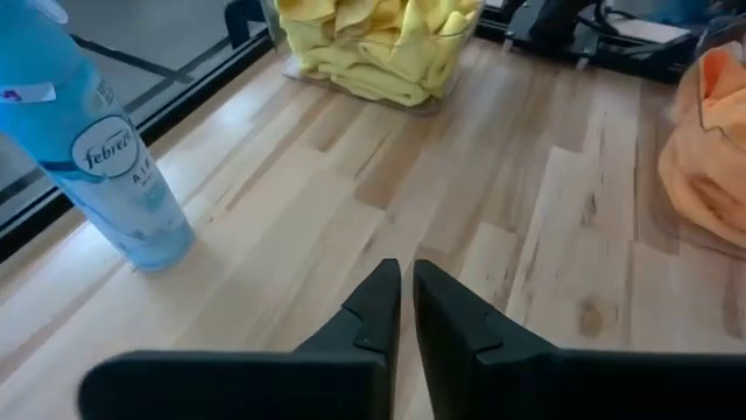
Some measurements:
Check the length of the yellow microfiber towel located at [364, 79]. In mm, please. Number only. 138
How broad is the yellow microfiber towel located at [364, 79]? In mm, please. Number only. 39
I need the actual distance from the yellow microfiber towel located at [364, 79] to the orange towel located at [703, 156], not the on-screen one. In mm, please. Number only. 352
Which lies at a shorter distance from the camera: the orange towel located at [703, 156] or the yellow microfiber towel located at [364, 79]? orange towel
